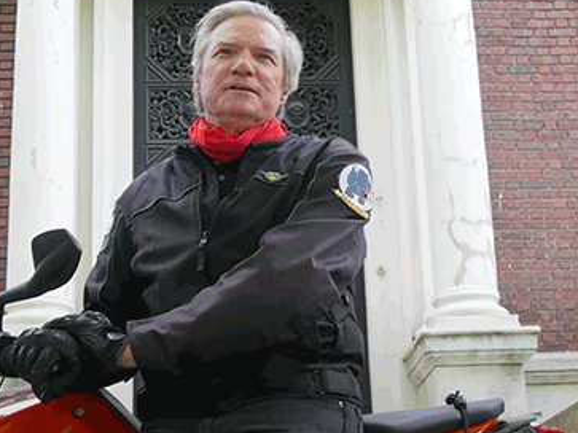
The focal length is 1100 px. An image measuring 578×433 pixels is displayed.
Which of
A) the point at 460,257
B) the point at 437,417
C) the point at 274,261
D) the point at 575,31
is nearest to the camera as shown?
the point at 274,261

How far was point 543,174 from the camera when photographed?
300 inches

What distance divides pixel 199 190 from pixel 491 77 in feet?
18.8

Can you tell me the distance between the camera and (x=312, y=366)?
217cm

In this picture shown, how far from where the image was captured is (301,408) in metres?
2.12

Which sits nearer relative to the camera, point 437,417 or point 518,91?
point 437,417

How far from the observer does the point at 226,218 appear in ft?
7.54

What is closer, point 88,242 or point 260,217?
point 260,217

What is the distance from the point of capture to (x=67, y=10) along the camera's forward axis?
23.0ft

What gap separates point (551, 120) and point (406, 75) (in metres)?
1.06

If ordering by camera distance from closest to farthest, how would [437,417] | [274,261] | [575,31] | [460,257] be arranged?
[274,261]
[437,417]
[460,257]
[575,31]

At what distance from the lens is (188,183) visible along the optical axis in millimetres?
2412

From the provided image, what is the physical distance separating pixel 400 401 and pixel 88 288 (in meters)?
4.98

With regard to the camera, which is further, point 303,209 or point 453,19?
point 453,19

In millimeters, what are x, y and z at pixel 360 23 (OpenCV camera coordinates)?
(521, -1407, 7995)

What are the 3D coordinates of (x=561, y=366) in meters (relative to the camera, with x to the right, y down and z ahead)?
(1.76, 0.97, 7.16)

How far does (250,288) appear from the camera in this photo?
2.07m

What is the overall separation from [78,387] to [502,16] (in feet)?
20.9

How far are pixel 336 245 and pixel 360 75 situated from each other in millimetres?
5779

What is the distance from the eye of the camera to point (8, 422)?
2.16 m

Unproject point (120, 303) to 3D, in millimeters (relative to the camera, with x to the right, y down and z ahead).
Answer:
(-379, 195, 2477)

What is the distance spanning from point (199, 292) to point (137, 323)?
16cm

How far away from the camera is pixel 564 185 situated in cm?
762
